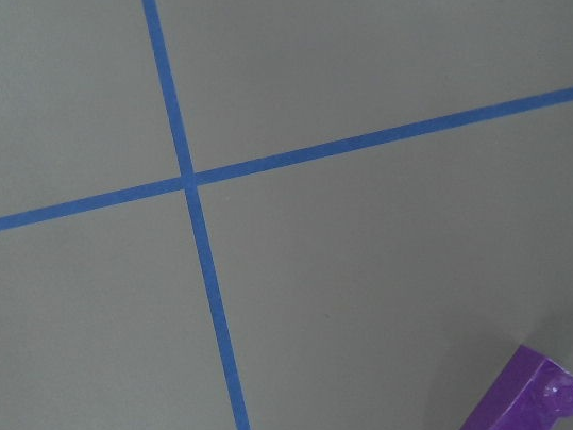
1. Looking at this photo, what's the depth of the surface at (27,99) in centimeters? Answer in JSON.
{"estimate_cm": 35.3}
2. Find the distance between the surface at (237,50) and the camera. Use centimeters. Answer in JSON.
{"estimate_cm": 35.0}
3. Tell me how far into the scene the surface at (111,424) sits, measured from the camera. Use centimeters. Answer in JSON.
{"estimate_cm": 34.8}
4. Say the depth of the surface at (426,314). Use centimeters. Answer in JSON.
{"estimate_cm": 34.4}
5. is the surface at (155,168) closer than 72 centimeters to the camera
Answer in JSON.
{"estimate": true}
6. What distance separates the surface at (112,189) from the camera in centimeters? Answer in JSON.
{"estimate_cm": 35.1}
